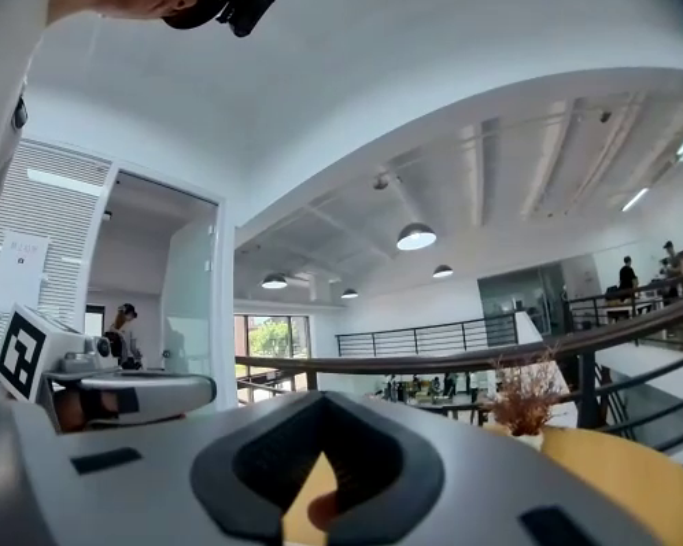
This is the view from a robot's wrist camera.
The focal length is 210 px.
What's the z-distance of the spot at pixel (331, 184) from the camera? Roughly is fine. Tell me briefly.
Depth: 4 ft.
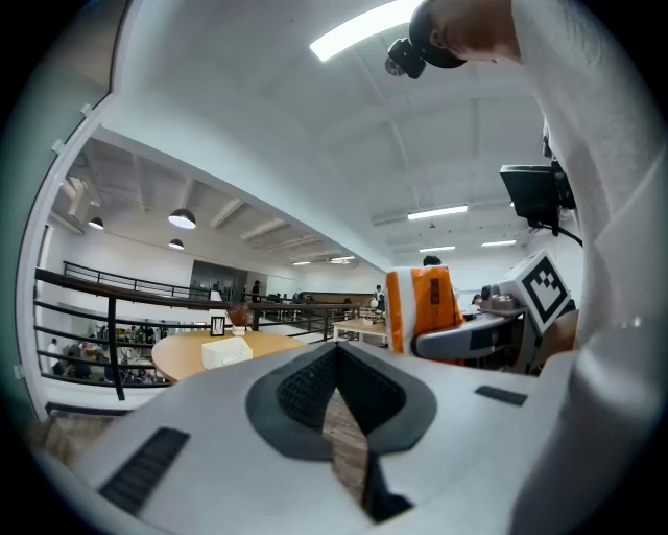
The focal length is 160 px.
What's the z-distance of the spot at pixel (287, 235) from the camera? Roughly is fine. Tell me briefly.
Depth: 19 ft.
